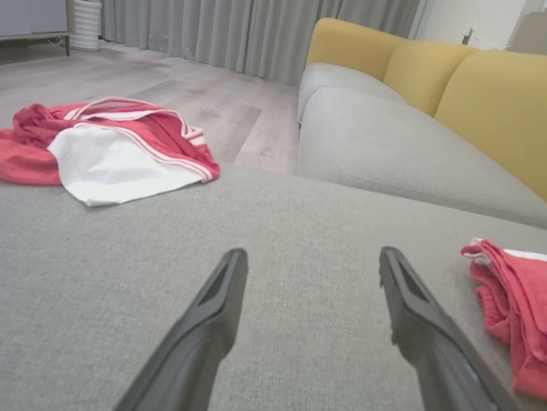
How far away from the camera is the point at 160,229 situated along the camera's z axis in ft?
0.972

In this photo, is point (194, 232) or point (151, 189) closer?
point (194, 232)

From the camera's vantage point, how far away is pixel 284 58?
3.593 metres

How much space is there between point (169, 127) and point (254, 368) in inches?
12.46

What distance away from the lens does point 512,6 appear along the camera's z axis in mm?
1647

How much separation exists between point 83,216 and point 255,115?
6.639 ft

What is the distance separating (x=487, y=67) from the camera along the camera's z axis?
1.225 m

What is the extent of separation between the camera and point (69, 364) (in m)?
0.184

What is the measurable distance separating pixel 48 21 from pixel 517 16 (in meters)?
2.830

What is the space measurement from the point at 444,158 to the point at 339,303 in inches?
25.93

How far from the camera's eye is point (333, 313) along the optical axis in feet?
0.771

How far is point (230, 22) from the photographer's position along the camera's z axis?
3518 mm

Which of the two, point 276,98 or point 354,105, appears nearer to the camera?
point 354,105

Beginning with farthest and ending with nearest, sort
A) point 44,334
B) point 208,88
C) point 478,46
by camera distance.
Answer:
1. point 208,88
2. point 478,46
3. point 44,334

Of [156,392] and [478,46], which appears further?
[478,46]

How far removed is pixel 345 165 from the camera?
683mm

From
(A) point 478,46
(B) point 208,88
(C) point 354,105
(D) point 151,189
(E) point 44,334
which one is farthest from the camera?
(B) point 208,88

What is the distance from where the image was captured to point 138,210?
31.8 centimetres

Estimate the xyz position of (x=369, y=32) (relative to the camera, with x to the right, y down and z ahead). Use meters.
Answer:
(0.752, -1.354, 2.629)

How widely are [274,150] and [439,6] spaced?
7.020 ft

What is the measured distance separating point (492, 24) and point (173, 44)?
296.4 centimetres

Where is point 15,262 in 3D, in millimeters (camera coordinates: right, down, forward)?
(-176, 40, 241)

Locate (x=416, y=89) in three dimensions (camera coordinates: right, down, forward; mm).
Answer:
(812, -656, 1853)
